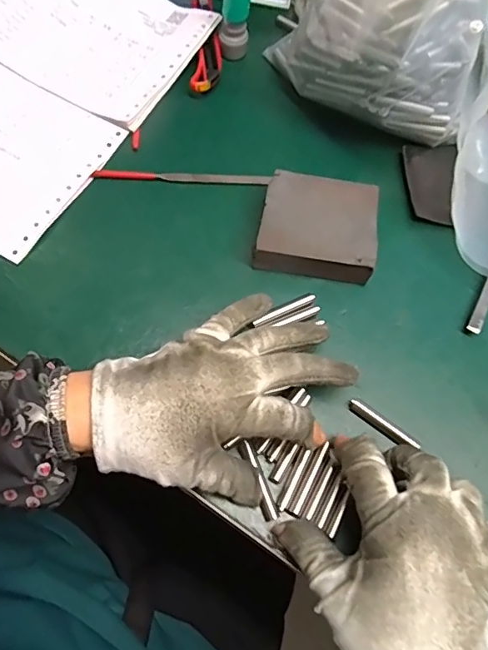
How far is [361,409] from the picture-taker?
310mm

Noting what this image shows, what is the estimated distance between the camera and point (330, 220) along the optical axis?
1.130 ft

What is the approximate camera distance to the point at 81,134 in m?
0.380

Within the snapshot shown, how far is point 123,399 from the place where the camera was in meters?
0.251

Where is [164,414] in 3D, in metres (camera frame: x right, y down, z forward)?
(-0.041, 0.047, 0.248)

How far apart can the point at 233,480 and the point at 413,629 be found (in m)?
0.110

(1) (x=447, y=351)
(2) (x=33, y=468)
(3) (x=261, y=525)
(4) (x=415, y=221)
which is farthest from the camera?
(4) (x=415, y=221)

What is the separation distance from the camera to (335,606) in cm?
23.1

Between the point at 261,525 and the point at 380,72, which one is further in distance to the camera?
the point at 380,72

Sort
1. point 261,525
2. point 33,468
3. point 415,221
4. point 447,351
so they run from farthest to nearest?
point 415,221, point 447,351, point 261,525, point 33,468

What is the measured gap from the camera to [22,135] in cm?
37.8

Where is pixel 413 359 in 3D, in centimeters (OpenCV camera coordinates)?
(11.5, 2.4, 33.6)

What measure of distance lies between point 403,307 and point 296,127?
0.183m

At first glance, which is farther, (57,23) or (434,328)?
(57,23)

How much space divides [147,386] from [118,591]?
0.227 m

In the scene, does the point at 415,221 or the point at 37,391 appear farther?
the point at 415,221

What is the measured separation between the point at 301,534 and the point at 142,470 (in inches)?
3.66

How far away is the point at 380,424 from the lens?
0.307 metres

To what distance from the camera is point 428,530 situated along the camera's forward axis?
0.234m

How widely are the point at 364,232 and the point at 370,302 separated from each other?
49mm

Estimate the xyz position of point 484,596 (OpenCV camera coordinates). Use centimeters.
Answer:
(11.5, 13.0, 23.2)

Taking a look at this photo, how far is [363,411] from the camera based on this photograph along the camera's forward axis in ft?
1.017

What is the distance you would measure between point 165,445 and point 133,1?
39.7cm
